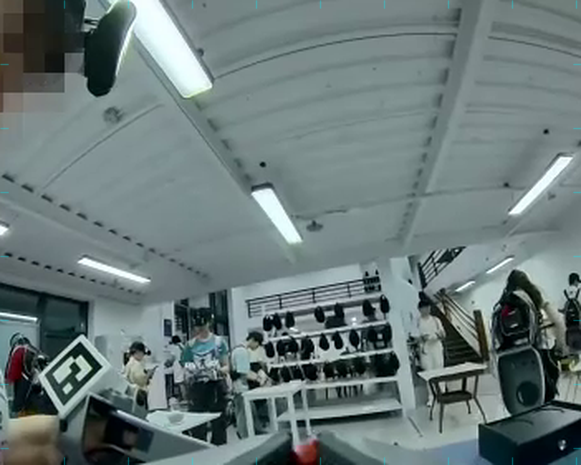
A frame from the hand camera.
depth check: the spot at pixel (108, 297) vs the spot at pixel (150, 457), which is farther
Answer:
the spot at pixel (108, 297)
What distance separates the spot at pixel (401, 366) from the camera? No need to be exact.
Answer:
3.0m
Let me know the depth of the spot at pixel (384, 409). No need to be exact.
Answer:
2.7m
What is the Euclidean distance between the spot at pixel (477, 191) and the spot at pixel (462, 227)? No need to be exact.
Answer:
1.2m
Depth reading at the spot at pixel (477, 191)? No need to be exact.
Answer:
2.9m
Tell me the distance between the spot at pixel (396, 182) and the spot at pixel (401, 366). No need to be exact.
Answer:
2.5m
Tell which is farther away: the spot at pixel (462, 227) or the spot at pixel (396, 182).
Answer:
the spot at pixel (462, 227)
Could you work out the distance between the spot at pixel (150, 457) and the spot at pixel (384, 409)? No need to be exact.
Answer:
3.7m
